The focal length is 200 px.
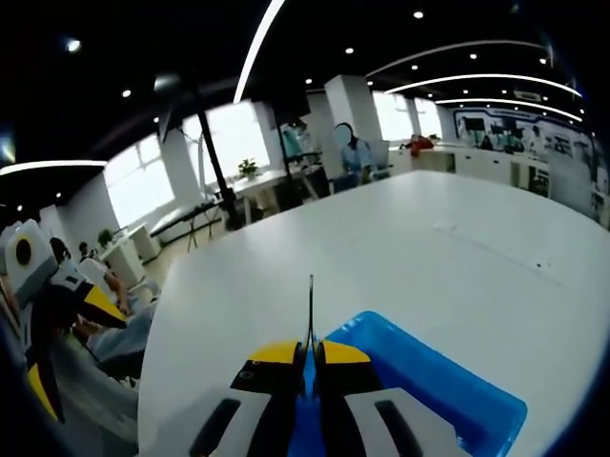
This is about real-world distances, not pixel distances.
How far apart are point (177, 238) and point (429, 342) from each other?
15.043ft

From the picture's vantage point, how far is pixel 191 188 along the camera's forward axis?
3497 mm

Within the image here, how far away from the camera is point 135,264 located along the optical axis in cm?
234.4

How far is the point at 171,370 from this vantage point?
17.8 cm

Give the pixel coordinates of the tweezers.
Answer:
(310, 308)

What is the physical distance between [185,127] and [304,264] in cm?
439.8

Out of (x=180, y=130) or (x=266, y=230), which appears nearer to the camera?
(x=266, y=230)

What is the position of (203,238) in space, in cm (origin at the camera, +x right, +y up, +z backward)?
(-180.7, 9.0, -315.5)

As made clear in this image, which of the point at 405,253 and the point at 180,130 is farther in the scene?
the point at 180,130

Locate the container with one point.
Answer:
(448, 391)

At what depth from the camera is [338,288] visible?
27.2 centimetres

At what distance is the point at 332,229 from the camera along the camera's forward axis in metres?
0.457

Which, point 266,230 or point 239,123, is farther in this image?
point 239,123

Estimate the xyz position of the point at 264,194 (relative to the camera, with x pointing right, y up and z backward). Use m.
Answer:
(-0.645, 0.727, -2.876)

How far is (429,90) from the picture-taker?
11.815 feet

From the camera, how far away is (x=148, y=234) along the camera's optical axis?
2958 millimetres

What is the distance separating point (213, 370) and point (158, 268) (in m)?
3.247

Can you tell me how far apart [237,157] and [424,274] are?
4.174 meters

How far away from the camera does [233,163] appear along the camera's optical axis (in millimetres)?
3667
